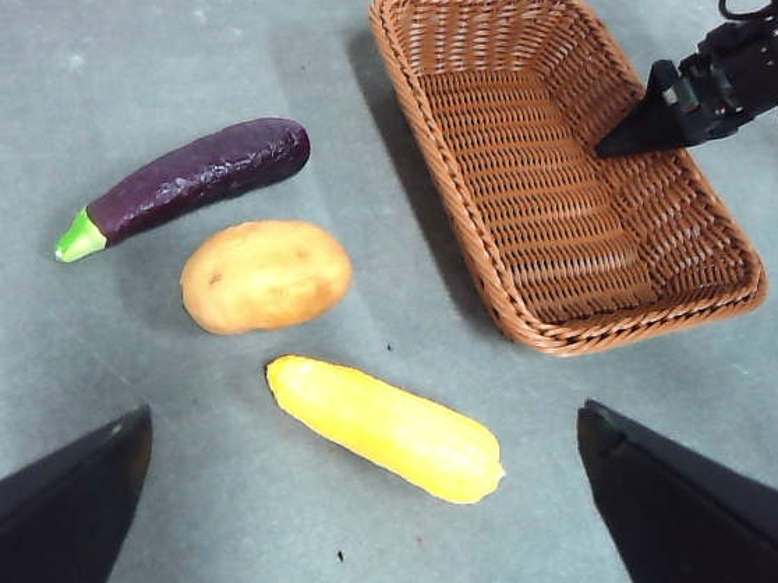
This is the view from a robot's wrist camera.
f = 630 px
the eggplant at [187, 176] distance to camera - 15.0 in
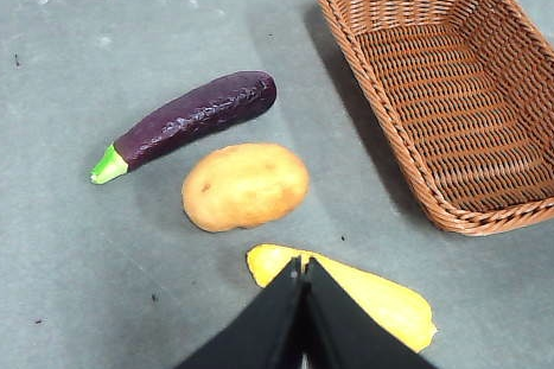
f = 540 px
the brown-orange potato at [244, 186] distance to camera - 14.9 in
